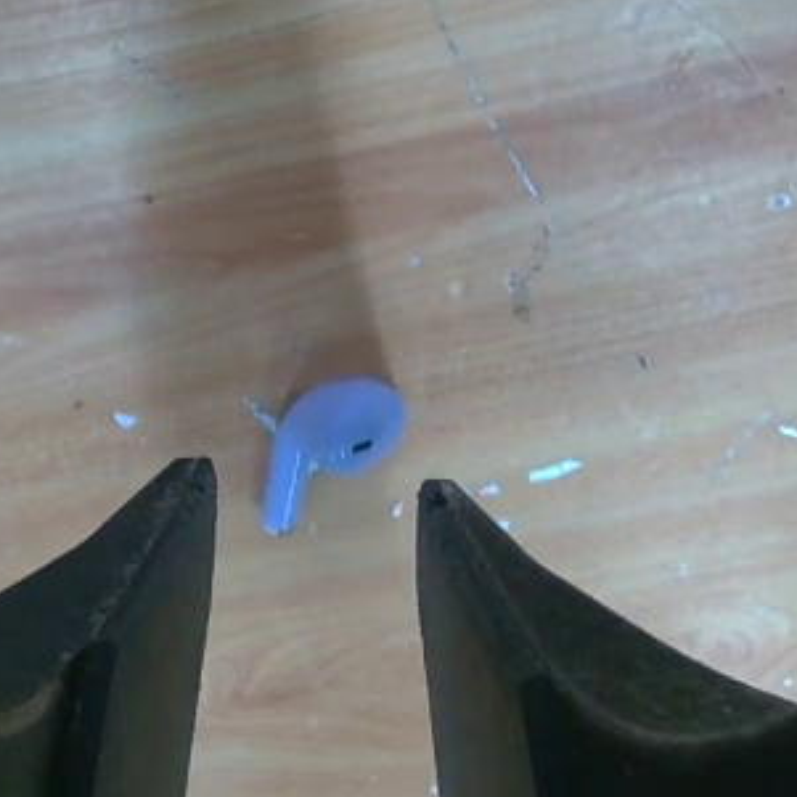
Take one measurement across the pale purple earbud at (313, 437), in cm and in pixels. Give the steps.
Real size ≈ 1.3 cm
Opposite edges: (291, 409), (342, 473)
Size in the image = √((342 - 291)² + (473 - 409)²) = 82 px
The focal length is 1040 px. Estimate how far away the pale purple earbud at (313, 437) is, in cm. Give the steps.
Depth = focal length × real size / size in the image = 1040 × 1.3 / 82 = 16.5 cm
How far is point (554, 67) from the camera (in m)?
0.14
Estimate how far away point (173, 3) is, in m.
0.14
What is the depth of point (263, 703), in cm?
19.7
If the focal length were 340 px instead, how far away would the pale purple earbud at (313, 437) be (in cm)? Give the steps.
Depth = focal length × real size / size in the image = 340 × 1.3 / 82 = 5.4 cm
